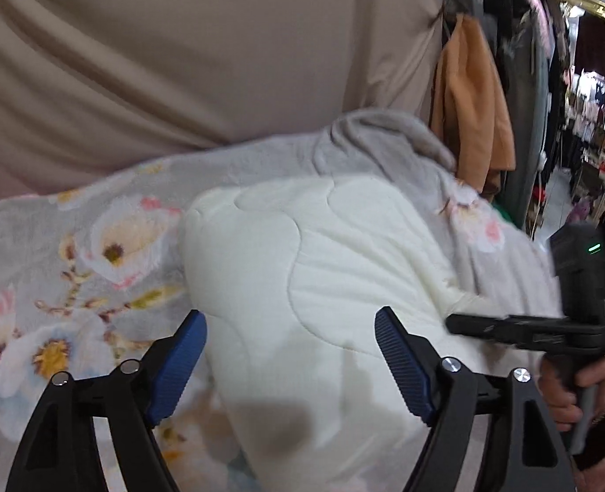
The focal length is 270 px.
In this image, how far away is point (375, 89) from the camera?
574mm

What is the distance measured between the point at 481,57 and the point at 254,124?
66.4 cm

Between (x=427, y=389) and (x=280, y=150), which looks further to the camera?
(x=280, y=150)

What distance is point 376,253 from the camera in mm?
225

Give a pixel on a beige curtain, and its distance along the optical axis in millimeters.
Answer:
(180, 63), 372 millimeters

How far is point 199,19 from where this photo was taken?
322 millimetres

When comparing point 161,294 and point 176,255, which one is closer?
point 161,294

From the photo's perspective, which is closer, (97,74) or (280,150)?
(97,74)

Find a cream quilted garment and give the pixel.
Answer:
[324, 294]

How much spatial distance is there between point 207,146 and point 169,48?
24.7 centimetres

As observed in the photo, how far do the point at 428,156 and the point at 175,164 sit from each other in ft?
1.948

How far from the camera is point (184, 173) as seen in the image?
1.507 feet

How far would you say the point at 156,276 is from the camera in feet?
1.056

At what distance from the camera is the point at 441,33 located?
559mm

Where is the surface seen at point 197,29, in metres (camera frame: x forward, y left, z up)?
(0.336, 0.178, 0.378)

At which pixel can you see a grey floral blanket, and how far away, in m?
(70,269), 0.297 m

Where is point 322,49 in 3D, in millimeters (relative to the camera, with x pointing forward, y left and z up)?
(501, -53, 445)

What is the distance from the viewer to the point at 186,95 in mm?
433

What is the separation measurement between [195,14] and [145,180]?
323 mm

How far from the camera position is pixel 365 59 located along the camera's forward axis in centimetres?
53.8
